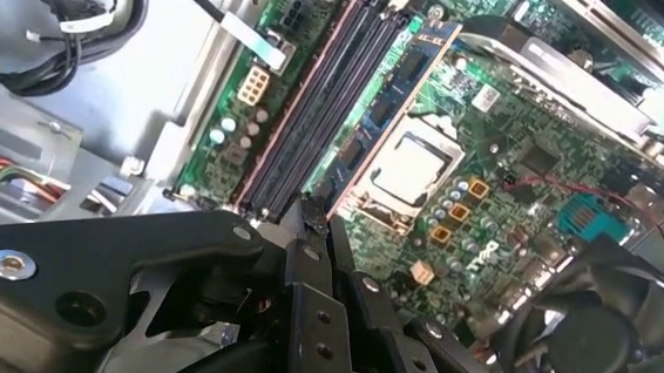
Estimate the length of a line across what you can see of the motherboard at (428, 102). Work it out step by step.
Actual size ≈ 24.7 cm
Edge pixels: (262, 17), (643, 212)
Apparent size = sqrt((643 - 262)^2 + (212 - 17)^2) = 428 px
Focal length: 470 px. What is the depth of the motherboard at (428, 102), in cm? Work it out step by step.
Distance from the camera = focal length * actual size / apparent size = 470 * 24.7 / 428 = 27.1 cm
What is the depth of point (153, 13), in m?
0.256
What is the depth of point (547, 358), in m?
0.250
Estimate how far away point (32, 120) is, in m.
0.226
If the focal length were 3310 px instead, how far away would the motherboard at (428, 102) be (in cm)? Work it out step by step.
Distance from the camera = focal length * actual size / apparent size = 3310 * 24.7 / 428 = 191.0 cm
